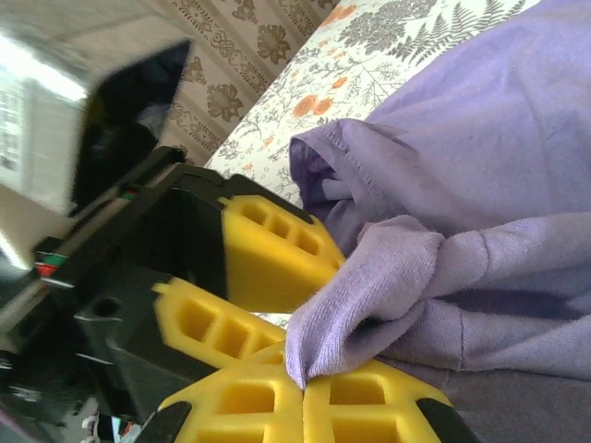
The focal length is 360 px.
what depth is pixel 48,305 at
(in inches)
4.0
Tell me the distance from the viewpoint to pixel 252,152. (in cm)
50.8
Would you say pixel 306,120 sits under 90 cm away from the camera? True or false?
true
